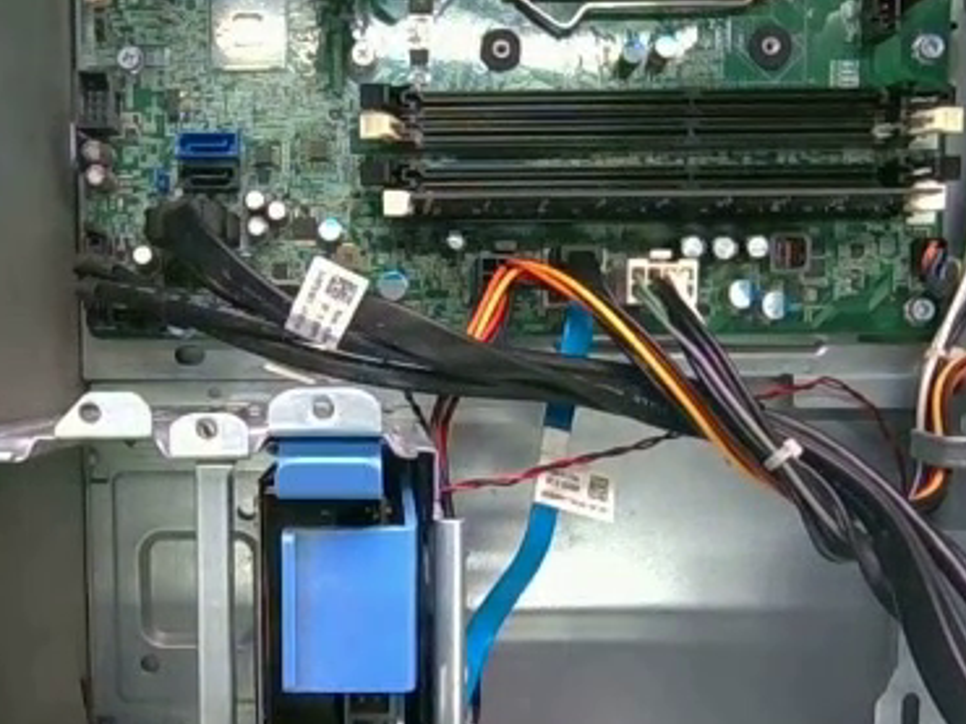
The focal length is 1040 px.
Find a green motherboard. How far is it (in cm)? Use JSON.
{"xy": [204, 35], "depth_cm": 29.5}
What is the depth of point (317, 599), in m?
0.163
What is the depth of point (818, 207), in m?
0.284
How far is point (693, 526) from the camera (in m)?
0.319
